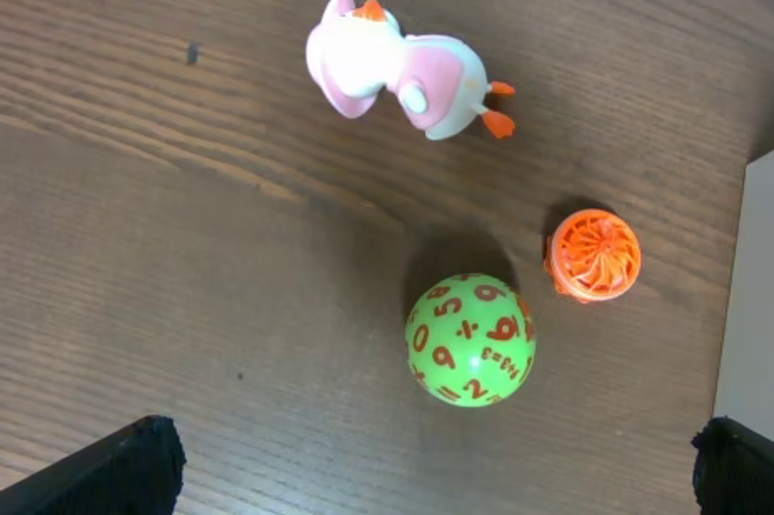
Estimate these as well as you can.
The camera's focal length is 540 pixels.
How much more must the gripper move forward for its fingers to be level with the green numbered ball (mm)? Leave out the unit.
133
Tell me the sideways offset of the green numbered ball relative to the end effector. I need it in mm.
19 right
